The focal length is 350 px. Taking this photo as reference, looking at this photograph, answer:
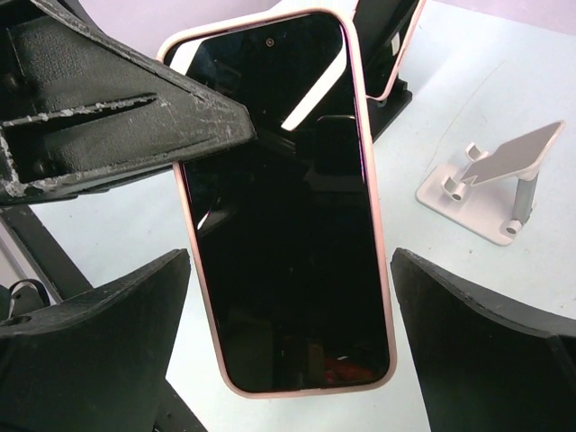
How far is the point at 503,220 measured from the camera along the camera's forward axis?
14.76 inches

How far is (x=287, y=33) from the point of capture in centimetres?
12.2

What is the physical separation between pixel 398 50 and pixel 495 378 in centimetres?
38.9

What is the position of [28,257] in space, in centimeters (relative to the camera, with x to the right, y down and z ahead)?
(-34.9, 5.2, 46.1)

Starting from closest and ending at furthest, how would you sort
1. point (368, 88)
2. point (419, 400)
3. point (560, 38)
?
point (419, 400), point (368, 88), point (560, 38)

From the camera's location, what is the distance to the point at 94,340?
8.1 cm

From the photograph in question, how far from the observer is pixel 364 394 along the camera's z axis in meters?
0.31

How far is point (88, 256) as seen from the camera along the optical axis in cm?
44.7

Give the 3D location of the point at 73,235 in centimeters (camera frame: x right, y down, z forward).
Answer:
(-29.5, 2.2, 47.0)

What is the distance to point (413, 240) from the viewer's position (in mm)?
384

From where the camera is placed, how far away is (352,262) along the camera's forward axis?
0.13 metres

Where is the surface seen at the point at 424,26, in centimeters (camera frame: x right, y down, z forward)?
(22.1, -32.1, 58.2)

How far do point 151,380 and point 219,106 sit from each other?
3.71 inches

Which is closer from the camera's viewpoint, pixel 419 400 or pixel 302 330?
pixel 302 330

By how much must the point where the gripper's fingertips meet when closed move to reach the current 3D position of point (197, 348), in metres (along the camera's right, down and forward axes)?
(-0.096, 0.117, 0.212)

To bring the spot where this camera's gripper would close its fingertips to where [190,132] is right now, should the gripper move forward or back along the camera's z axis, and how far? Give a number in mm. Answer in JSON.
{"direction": "back", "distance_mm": 25}

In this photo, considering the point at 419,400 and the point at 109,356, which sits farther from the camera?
the point at 419,400

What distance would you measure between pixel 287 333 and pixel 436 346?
0.06 metres

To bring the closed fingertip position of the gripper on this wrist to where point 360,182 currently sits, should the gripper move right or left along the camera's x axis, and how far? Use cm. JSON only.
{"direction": "right", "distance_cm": 2.6}

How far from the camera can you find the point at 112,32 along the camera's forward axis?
60.1cm

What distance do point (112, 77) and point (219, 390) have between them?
30.3 centimetres

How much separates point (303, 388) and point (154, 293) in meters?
0.07

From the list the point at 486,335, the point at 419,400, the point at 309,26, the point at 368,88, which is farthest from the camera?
the point at 368,88

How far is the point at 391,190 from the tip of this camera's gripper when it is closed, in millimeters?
303

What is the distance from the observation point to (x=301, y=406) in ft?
1.04

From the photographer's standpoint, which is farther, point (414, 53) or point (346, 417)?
point (414, 53)

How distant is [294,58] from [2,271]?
513mm
